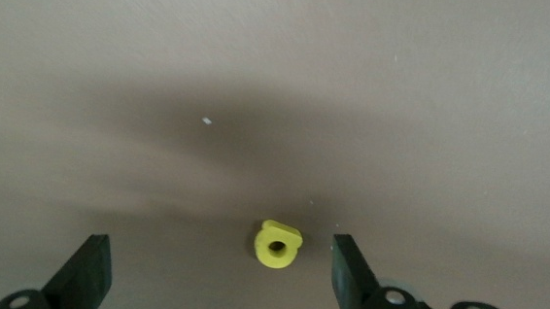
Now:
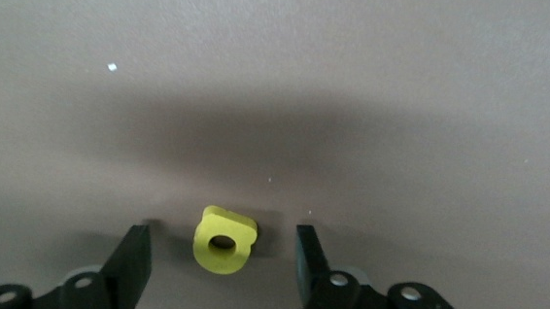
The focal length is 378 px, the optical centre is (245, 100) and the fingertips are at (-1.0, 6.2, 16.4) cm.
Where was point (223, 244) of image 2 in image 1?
[277, 247]
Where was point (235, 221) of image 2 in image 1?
[287, 231]
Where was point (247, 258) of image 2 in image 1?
[294, 257]
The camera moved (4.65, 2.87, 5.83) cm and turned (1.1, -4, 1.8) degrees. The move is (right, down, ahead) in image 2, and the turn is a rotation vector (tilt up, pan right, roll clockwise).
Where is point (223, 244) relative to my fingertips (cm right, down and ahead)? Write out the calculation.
Same point in image 1: (277, 247)
Lens distortion: small
Corrected for the turn = (277, 247) rotated by (-1.1, 4, -1.8) degrees = (309, 255)
Shift in x = 309 − 223 = 86 px
Pixels from centre = 309 − 245 = 64 px
Depth = (focal length × move right − pixels from centre × move ahead) / shift = (378 × 4.65 − 64 × 5.83) / 86 = (1757.7 − 373.12) / 86 = 1384.58 / 86 = 16.1 cm
Right of the camera = (x − centre x) × depth / focal length = (223 − 245) × 16.1 / 378 = -0.9 cm
Down from the camera = (y − centre y) × depth / focal length = (244 − 100) × 16.1 / 378 = 6.1 cm
From the fingertips = (right, down, depth) − fingertips = (-0.9, 6.1, 16.1) − (-1.0, 6.2, 16.4) = (0.1, -0.1, -0.3) cm
Between the fingers? yes
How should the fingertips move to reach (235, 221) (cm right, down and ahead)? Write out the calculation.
Same point in image 1: (287, 231)
Lens distortion: small
Corrected for the turn = (287, 231) rotated by (-1.1, 4, -1.8) degrees = (319, 239)
Shift in x = 319 − 235 = 84 px
Pixels from centre = 319 − 245 = 74 px
Depth = (focal length × move right − pixels from centre × move ahead) / shift = (378 × 4.65 − 74 × 5.83) / 84 = (1757.7 − 431.42) / 84 = 1326.28 / 84 = 15.8 cm
Right of the camera = (x − centre x) × depth / focal length = (235 − 245) × 15.8 / 378 = -0.4 cm
Down from the camera = (y − centre y) × depth / focal length = (221 − 100) × 15.8 / 378 = 5.1 cm
From the fingertips = (right, down, depth) − fingertips = (-0.4, 5.1, 15.8) − (-1.0, 6.2, 16.4) = (0.6, -1.1, -0.6) cm
Between the fingers? maybe
